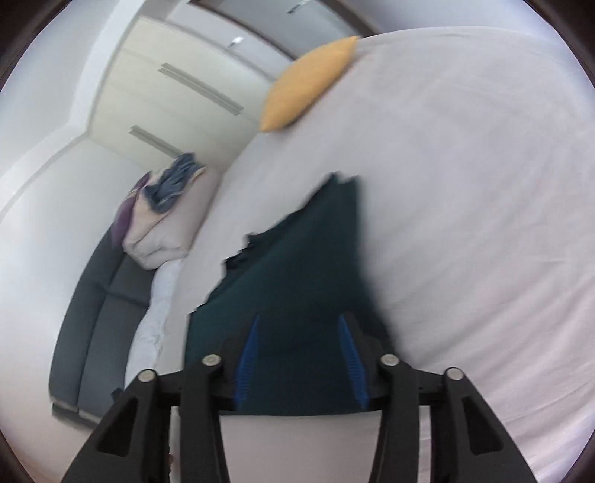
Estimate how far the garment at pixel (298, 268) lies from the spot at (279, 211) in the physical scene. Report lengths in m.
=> 0.190 metres
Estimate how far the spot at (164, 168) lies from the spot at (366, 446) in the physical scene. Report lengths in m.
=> 1.597 metres
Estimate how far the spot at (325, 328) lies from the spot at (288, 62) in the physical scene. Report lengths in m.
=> 3.167 metres
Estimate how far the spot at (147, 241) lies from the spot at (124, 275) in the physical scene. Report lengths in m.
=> 0.448 metres
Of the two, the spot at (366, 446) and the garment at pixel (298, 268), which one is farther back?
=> the garment at pixel (298, 268)
